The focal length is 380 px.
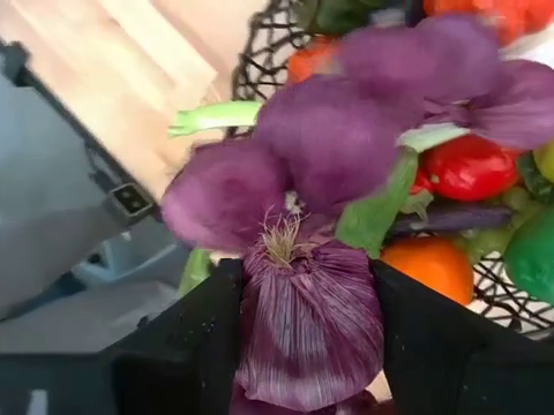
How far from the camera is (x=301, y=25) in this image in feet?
0.888

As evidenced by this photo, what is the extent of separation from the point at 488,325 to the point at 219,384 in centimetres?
5.2

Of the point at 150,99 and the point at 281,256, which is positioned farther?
the point at 150,99

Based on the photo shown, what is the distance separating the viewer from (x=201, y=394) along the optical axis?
0.201 ft

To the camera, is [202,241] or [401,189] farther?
[401,189]

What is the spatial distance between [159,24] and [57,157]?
155.3cm

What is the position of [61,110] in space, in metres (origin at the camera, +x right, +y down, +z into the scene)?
(-0.300, -0.136, 0.513)

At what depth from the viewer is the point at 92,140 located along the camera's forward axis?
0.511m

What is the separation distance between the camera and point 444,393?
0.067 meters

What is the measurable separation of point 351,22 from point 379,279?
230 millimetres

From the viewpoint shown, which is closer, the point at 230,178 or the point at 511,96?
the point at 230,178

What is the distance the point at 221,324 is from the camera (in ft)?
0.239

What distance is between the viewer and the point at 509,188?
0.269 m

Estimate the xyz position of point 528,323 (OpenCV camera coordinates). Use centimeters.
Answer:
(23.9, 11.1, 35.2)

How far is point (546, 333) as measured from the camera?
0.358 metres

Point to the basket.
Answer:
(266, 46)

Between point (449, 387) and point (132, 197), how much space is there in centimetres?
47.2

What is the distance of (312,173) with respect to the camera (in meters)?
0.115
